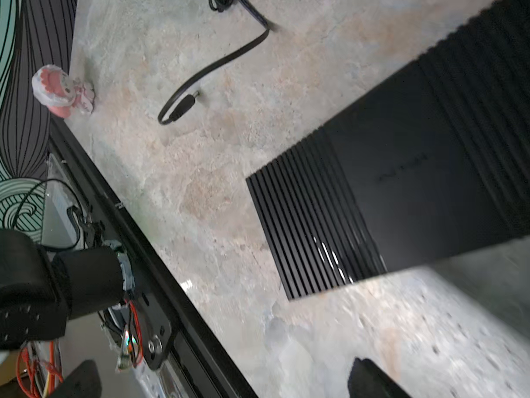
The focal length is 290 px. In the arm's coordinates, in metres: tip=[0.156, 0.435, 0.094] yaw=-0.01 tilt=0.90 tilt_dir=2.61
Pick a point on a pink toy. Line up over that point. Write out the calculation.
Pink toy: pixel (63, 91)
Going straight down, the gripper lands at: (346, 301)
Error right in the image ≈ -0.302 m
Error up in the image ≈ 0.156 m
Image right, in the arm's axes = (cos(yaw), sin(yaw)) = (cos(-0.01), sin(-0.01)) = (1.000, -0.010)
Image up, in the arm's axes = (-sin(yaw), cos(yaw)) = (0.010, 1.000)
Move = error right × image right + error up × image up = -0.302 × (1.000, -0.010) + 0.156 × (0.010, 1.000) = (-0.300, 0.159) m
Target = tip + move = (0.156, 0.435) + (-0.300, 0.159) = (-0.144, 0.594) m
Distance to move = √((-0.300)² + 0.159²) = 0.340 m
Lined up to begin with (within 0.02 m)? 0.340 ≥ 0.02, so no
